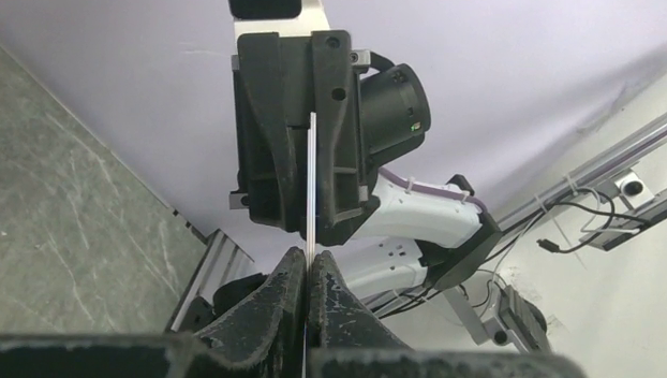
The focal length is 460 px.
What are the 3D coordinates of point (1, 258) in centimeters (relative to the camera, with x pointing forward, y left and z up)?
(46.9, 34.2, -7.1)

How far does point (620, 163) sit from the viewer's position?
29.60 inches

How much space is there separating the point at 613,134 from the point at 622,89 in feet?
0.272

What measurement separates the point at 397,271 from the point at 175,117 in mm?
451

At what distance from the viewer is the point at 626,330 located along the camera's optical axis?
1164 mm

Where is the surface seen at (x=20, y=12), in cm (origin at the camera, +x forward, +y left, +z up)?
(70.5, 47.7, 26.9)

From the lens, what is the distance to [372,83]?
34.0 centimetres

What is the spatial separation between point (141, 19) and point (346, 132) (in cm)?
58.7

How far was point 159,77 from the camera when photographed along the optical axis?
738 mm

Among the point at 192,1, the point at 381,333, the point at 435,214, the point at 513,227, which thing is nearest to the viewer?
the point at 381,333

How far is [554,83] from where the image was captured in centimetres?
79.4

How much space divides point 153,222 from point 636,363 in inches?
49.30

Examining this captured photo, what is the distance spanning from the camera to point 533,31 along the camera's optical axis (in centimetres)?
75.0

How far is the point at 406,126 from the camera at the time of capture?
34.5cm

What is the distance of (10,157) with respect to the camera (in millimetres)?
559

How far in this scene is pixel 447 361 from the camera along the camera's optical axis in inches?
1.28

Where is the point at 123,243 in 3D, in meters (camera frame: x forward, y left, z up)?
(0.627, 0.286, -0.074)

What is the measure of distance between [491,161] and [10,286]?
28.95 inches

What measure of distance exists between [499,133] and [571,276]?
19.53 inches

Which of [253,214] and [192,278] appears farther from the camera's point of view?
[192,278]

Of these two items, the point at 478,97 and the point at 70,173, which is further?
the point at 478,97

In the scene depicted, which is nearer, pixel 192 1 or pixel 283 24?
pixel 283 24

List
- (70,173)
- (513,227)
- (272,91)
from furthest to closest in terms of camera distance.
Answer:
1. (513,227)
2. (70,173)
3. (272,91)
